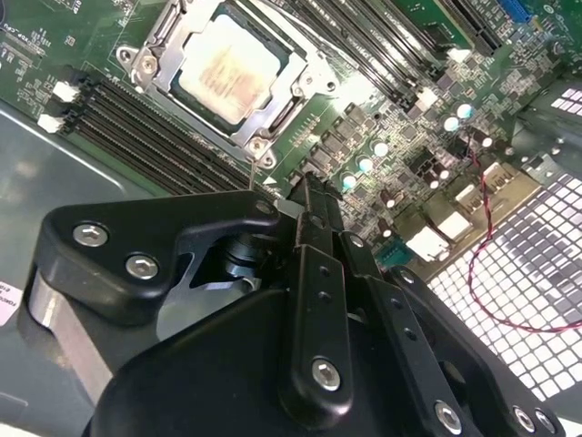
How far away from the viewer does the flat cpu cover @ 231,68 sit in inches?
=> The camera sees the flat cpu cover @ 231,68 at a depth of 7.2 inches.
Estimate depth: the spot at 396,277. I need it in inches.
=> In this image, the depth of the spot at 396,277 is roughly 4.4 inches.
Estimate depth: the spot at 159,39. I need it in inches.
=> The camera depth at the spot at 159,39 is 7.0 inches.
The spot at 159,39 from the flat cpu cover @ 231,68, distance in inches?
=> The direct distance between the spot at 159,39 and the flat cpu cover @ 231,68 works out to 1.5 inches.
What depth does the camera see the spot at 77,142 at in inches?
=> The distance between the lens and the spot at 77,142 is 8.2 inches.
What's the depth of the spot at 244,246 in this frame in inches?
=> The z-distance from the camera to the spot at 244,246 is 4.2 inches.
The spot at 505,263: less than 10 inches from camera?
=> yep
